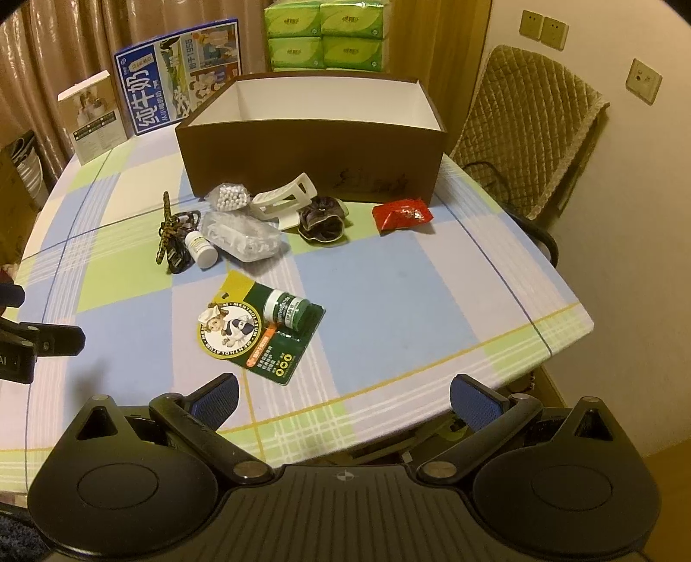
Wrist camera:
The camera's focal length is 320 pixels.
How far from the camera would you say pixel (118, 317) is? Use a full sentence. Pixel (118, 317) is at a depth of 30.4 cm.
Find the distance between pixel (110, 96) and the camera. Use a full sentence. The distance from the camera to pixel (110, 96) is 45.9 cm.
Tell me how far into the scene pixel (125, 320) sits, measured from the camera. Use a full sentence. The image puts pixel (125, 320) at a depth of 30.3 cm.
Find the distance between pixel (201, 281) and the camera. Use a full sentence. The distance from the camera to pixel (201, 281) is 33.8 cm.
